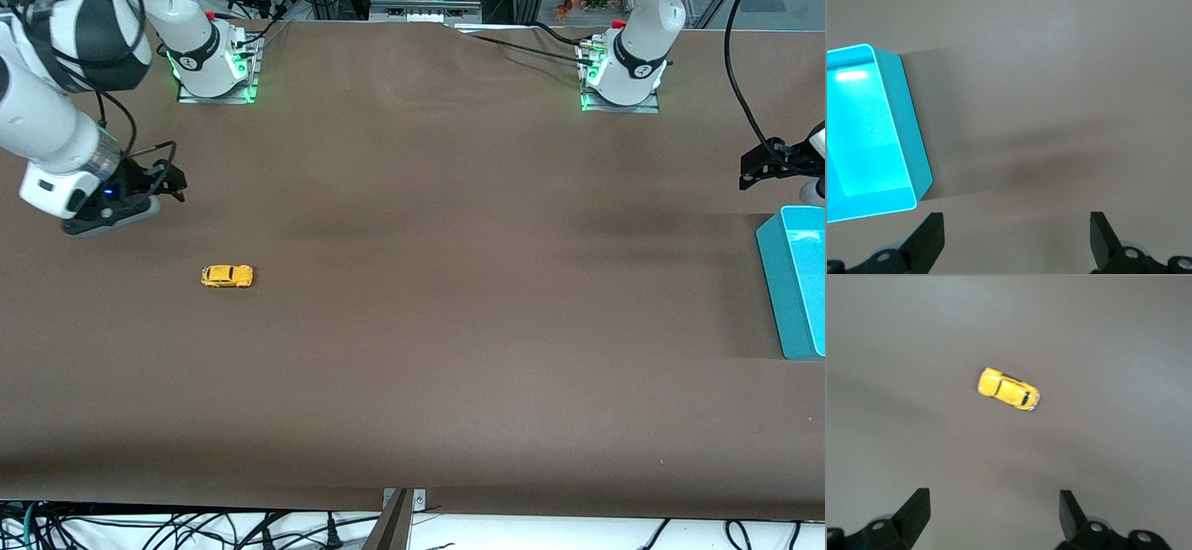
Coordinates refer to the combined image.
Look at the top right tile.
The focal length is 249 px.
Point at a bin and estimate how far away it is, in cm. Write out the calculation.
Location: (907, 121)
Edge pixels: (880, 49), (880, 214)
Span in the image = 214 − 49 = 165 px
Real span ≈ 32.5 cm
Depth = focal length × real span ÷ span in the image = 249 × 32.5 ÷ 165 = 49.0 cm
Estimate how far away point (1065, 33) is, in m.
0.513
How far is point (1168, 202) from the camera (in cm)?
58.4
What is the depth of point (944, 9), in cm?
50.8
